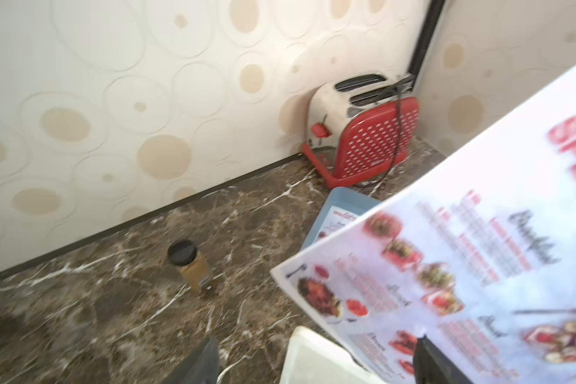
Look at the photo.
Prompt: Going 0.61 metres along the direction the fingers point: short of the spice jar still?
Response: no

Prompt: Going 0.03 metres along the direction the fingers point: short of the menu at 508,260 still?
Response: no

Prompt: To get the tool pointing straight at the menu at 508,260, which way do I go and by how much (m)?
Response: right: 0.081 metres, up: 0.027 metres

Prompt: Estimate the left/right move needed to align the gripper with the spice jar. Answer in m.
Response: left: 0.207 metres

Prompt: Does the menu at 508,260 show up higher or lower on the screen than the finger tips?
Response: higher

